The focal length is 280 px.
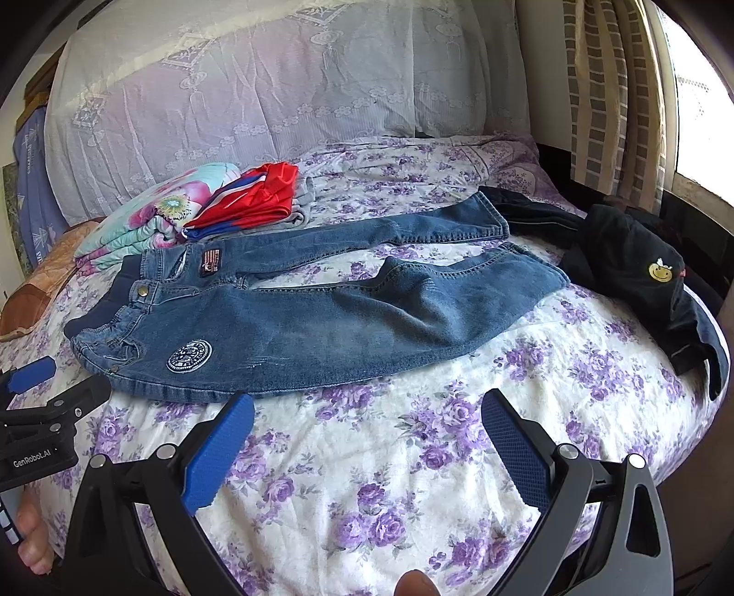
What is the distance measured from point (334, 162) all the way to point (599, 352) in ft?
2.505

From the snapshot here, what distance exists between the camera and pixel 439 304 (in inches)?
10.47

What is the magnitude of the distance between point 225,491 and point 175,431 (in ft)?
0.261

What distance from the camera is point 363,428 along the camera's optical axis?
0.187 meters

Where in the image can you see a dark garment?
(642, 275)

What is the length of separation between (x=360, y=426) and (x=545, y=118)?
1085 mm

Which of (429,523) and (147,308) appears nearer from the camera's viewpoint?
(429,523)

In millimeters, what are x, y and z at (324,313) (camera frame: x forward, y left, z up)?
(290, 45, -1)

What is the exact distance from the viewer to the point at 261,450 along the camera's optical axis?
0.569 ft

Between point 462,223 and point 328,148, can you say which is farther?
point 328,148

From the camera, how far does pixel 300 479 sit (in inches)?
6.11

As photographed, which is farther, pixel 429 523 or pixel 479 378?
pixel 479 378

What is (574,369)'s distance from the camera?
0.207 meters

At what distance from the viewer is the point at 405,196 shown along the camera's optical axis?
2.070 ft

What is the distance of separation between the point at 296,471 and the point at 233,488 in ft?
0.156

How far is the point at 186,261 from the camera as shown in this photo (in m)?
0.397

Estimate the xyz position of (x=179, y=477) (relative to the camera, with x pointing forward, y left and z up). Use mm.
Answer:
(55, 53, -46)

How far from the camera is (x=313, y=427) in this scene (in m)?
0.188
